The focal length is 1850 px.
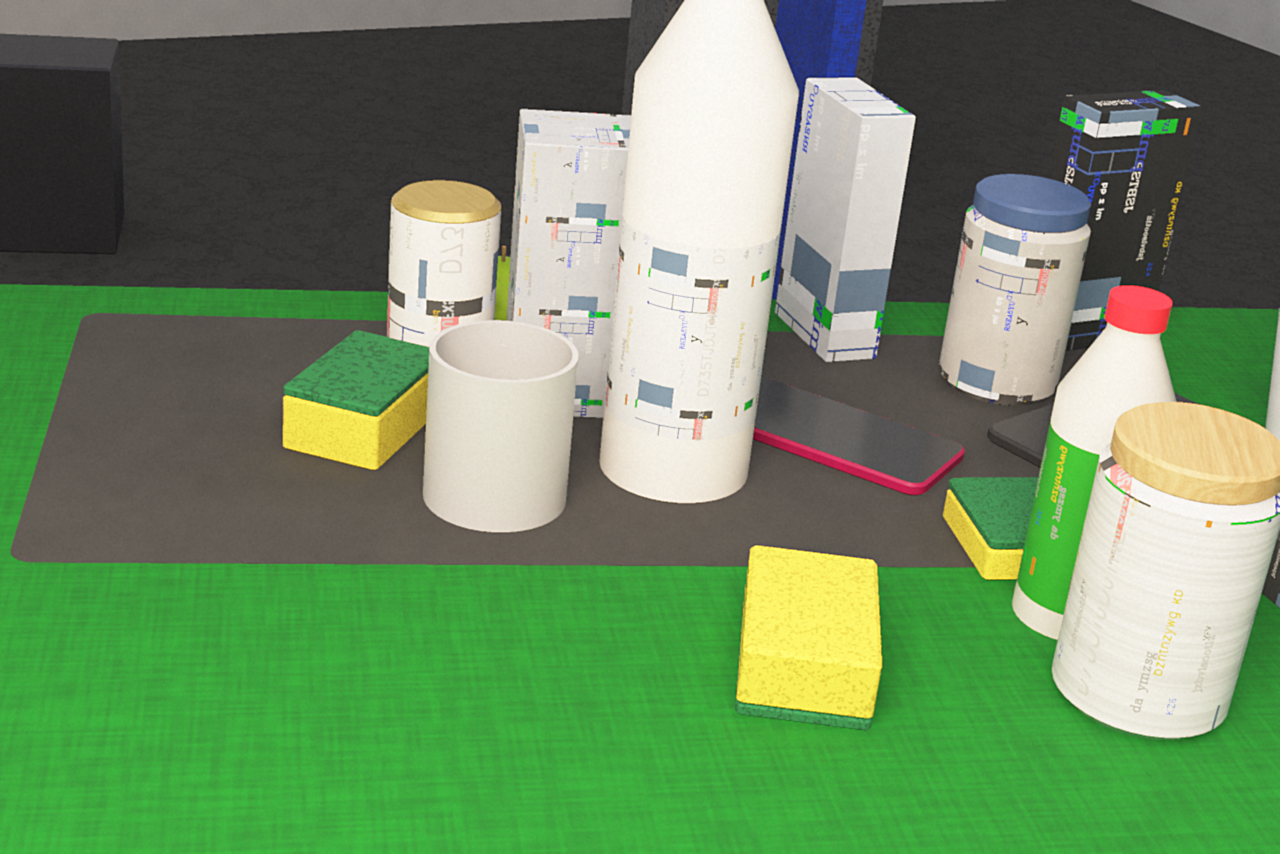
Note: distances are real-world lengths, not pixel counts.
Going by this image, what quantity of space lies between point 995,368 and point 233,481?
19.36 inches

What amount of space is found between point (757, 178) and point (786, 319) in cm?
33.3

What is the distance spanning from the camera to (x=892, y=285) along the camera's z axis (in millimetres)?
3361

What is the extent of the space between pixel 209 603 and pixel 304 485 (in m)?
0.130

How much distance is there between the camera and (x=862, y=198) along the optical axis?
1203mm

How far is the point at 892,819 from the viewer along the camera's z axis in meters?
0.815

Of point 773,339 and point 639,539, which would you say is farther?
point 773,339

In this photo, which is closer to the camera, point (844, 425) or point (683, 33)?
point (683, 33)

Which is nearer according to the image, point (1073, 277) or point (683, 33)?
point (683, 33)

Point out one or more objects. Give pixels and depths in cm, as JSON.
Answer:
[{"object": "jar", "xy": [1015, 289], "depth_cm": 117.5}, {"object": "box", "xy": [1123, 190], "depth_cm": 126.5}]

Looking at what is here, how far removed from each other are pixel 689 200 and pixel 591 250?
12.9cm

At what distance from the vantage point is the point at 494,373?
3.443 ft

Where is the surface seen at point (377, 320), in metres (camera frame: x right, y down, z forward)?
(-0.176, -0.072, 1.246)

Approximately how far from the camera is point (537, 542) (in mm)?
1002

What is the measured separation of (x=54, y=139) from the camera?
3046 mm

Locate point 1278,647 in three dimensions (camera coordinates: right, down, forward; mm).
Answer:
(336, 116, 975)

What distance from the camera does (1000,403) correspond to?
1215 millimetres

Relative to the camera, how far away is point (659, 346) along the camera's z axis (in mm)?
1018
